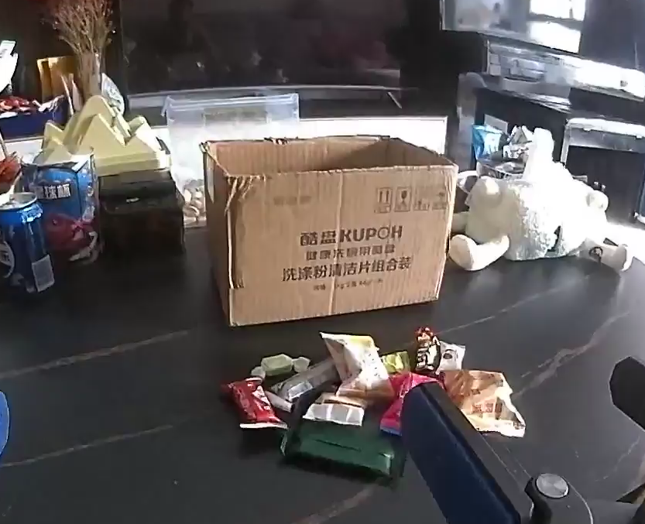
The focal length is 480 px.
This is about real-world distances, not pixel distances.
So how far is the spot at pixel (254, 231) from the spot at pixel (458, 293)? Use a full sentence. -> In the real scene, the spot at pixel (254, 231) and the spot at pixel (458, 293) are separated by 10.4 in, point to point.
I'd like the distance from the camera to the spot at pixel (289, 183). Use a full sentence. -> The photo places the spot at pixel (289, 183) at a depth of 15.8 in.
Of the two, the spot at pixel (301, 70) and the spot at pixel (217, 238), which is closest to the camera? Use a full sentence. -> Checking the spot at pixel (301, 70) against the spot at pixel (217, 238), the one with less depth is the spot at pixel (217, 238).
